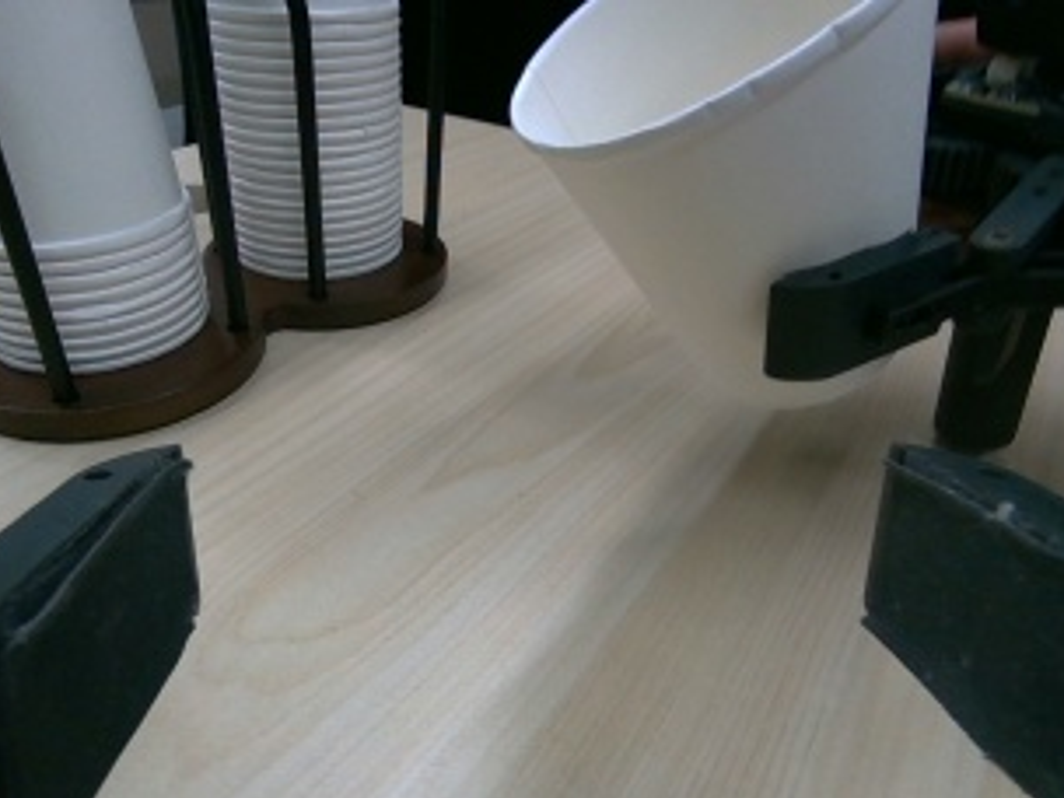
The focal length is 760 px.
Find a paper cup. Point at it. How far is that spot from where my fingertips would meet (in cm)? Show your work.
Where the fingertips would meet: pixel (537, 471), depth ≈ 11.4 cm
Paper cup: pixel (722, 113), depth ≈ 12.4 cm
Forward = object depth − fingertip depth = 12.4 − 11.4 = 1.0 cm
Right of the fingertips ≈ 3.1 cm
Down from the fingertips ≈ -5.8 cm
Total distance = √(forward² + right² + down²) = √(1.0² + 3.1² + (-5.8)²) = 6.7 cm
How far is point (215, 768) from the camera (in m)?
0.154
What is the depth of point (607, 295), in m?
0.344
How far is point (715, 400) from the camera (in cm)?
27.7
